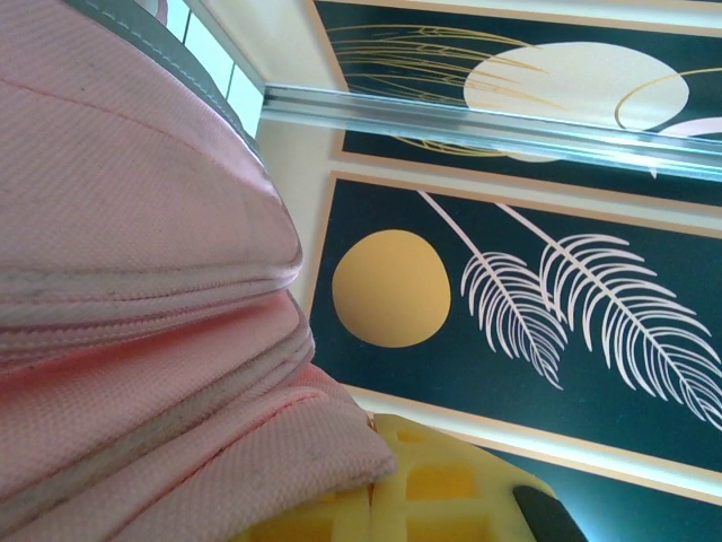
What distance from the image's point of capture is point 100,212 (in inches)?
2.71

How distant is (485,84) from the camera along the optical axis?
54.9 cm

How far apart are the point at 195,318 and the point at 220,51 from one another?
1.687ft

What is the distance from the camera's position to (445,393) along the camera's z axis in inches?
25.74

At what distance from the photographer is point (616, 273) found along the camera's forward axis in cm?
62.1

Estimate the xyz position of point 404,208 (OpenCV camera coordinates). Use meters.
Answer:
(0.069, -0.099, 0.676)

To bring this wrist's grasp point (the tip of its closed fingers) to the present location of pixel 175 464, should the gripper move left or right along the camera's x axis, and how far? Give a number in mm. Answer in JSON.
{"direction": "left", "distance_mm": 27}

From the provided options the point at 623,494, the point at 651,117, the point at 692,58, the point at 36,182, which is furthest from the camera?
the point at 623,494

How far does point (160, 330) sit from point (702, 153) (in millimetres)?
728

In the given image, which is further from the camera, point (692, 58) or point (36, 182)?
point (692, 58)

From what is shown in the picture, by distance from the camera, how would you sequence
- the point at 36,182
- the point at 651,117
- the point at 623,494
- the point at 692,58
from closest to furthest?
the point at 36,182, the point at 692,58, the point at 651,117, the point at 623,494

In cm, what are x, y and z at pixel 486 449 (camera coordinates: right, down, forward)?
(18.4, 25.4, 63.9)

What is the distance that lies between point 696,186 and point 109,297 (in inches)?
29.46

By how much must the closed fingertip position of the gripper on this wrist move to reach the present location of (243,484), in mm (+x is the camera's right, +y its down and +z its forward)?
(-18, -4, -30)

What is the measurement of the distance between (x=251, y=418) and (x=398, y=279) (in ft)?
1.979

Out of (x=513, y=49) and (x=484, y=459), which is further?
(x=513, y=49)

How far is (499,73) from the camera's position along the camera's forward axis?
0.518m

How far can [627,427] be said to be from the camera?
1.999ft

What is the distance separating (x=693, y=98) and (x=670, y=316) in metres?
0.285

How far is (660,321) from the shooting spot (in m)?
0.609

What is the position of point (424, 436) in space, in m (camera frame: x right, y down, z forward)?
(0.012, 0.029, 0.080)

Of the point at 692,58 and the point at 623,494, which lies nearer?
the point at 692,58

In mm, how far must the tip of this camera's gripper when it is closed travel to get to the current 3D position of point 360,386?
597

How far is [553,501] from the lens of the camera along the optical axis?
0.200ft

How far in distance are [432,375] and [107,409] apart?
628mm

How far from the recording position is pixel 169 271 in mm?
78

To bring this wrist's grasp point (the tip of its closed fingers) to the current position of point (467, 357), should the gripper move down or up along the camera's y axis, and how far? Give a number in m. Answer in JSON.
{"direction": "down", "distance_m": 0.088}
